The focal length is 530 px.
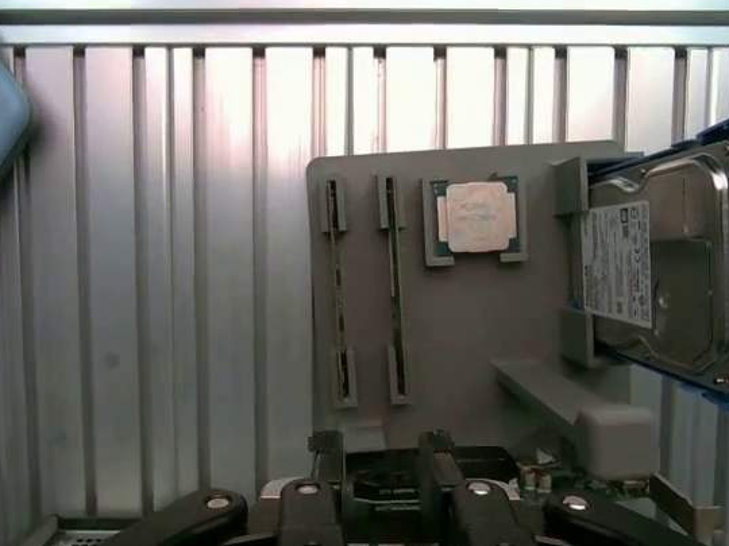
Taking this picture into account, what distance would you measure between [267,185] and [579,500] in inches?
11.40

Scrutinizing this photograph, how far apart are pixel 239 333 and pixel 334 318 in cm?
6.5

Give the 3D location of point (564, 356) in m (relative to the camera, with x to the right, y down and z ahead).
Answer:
(0.132, 0.056, 0.355)

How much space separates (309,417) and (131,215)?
181 mm

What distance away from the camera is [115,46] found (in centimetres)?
34.6

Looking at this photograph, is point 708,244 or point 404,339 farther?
point 404,339

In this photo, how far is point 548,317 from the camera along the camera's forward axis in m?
0.353

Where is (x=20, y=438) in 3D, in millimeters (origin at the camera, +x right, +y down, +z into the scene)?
(-236, 114, 352)

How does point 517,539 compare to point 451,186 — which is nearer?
point 517,539

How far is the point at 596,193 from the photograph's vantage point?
308 millimetres

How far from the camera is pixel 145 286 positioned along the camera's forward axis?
35.1cm

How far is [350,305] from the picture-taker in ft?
1.143

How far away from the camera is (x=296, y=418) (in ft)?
1.171

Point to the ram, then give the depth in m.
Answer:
[392, 290], 0.342 m

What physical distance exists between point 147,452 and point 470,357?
228mm

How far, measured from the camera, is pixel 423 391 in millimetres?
352

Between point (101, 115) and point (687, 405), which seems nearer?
point (101, 115)

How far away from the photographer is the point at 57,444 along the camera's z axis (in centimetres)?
35.3
